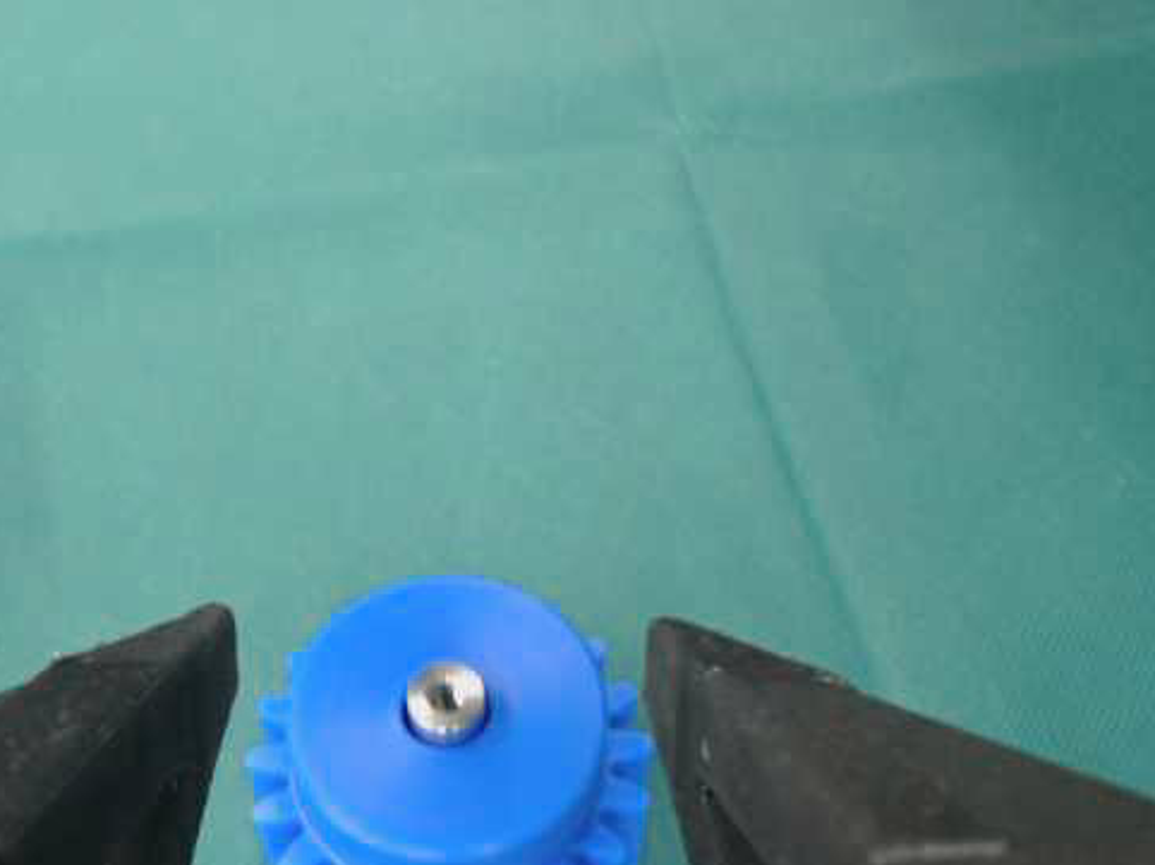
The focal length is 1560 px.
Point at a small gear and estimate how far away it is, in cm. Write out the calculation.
Location: (449, 767)
Endpoints: (251, 752), (646, 825)
Size in pixels = sqrt((646 - 251)^2 + (825 - 752)^2) = 402 px
Physical size ≈ 6.4 cm
Distance from the camera = focal length * physical size / size in pixels = 1560 * 6.4 / 402 = 24.8 cm
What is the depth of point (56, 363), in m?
0.335
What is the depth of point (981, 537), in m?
0.301
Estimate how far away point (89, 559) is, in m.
0.307
